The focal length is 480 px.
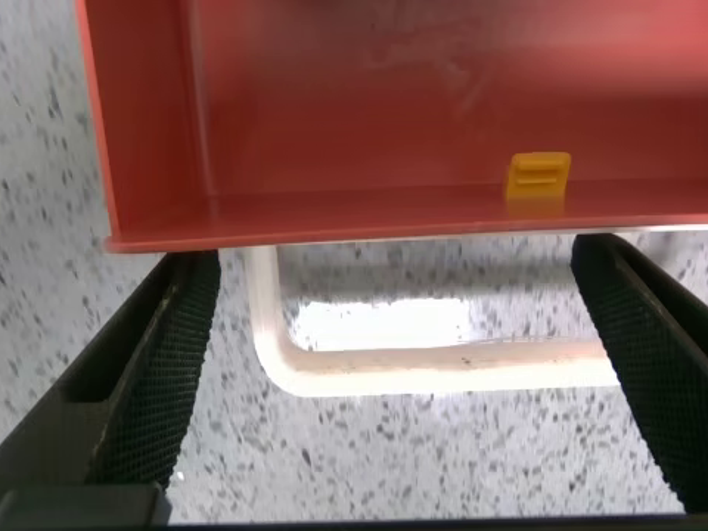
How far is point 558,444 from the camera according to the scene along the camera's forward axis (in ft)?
0.64

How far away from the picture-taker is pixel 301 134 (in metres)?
0.16

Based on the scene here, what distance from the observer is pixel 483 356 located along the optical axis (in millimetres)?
175

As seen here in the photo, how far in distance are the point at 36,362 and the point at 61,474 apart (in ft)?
0.47

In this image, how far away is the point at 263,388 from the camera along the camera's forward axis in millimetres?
186

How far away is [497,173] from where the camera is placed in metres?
0.16

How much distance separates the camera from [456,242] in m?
0.17

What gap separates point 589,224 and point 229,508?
0.592ft

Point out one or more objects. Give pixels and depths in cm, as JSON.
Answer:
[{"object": "red drawer", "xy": [456, 102], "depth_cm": 15.7}]

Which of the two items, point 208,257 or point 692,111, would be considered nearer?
point 208,257

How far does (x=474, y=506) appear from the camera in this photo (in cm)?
20.2

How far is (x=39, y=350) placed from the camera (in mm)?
180

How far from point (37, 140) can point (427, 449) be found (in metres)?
0.18

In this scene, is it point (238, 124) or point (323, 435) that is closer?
point (238, 124)

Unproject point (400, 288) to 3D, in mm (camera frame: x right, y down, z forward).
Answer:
(17, 8, 176)

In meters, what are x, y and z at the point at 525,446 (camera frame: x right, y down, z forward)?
(0.071, 0.074, 0.194)

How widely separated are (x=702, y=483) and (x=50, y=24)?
205 millimetres

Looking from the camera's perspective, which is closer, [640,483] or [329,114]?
[329,114]
